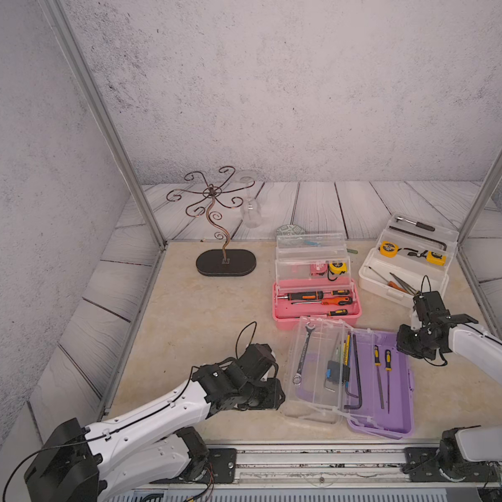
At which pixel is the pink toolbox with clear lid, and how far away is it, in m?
(313, 277), 1.029 m
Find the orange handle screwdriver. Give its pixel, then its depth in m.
(329, 300), 1.035 m
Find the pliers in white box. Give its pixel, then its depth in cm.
(410, 290), 107.4 cm
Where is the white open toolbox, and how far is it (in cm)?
(412, 255), 108.0 cm
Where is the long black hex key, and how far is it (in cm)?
(444, 245), 105.9 cm
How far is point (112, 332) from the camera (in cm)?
94.2
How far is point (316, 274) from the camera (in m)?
1.026
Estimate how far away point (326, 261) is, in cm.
105.5
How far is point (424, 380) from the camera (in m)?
0.882
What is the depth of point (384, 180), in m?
1.074
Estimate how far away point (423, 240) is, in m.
1.078
